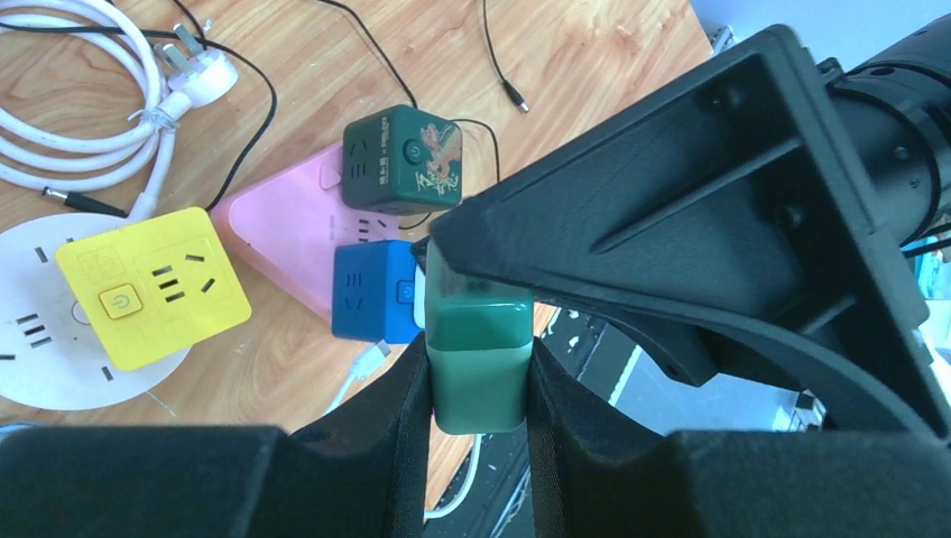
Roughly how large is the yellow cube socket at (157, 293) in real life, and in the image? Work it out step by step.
Physical span ≈ 5.8 cm
Opposite edges: (127, 227), (182, 348)
Apparent span = √((182 − 127)² + (348 − 227)²) = 133 px
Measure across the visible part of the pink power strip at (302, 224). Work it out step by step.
Physical span ≈ 7.6 cm
Opposite edges: (265, 273), (340, 178)
Apparent span = √((340 − 265)² + (273 − 178)²) = 121 px
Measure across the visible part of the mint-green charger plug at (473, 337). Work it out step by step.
Physical span ≈ 2.5 cm
Opposite edges: (425, 337), (533, 337)
Apparent span = 533 − 425 = 108 px
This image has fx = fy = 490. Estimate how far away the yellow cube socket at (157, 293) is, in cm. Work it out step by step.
Depth = focal length × physical span ÷ apparent span = 490 × 5.8 ÷ 133 = 21.4 cm
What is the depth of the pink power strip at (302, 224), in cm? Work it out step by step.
Depth = focal length × physical span ÷ apparent span = 490 × 7.6 ÷ 121 = 30.8 cm
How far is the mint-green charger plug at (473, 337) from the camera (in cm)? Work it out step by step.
Depth = focal length × physical span ÷ apparent span = 490 × 2.5 ÷ 108 = 11.3 cm
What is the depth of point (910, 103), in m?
0.138
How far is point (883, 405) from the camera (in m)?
0.104
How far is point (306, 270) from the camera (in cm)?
29.6
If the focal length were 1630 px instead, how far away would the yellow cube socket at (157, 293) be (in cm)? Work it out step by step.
Depth = focal length × physical span ÷ apparent span = 1630 × 5.8 ÷ 133 = 71.1 cm
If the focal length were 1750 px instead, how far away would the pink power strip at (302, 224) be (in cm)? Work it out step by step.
Depth = focal length × physical span ÷ apparent span = 1750 × 7.6 ÷ 121 = 109.9 cm
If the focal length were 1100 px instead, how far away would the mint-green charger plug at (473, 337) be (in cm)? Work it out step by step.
Depth = focal length × physical span ÷ apparent span = 1100 × 2.5 ÷ 108 = 25.5 cm
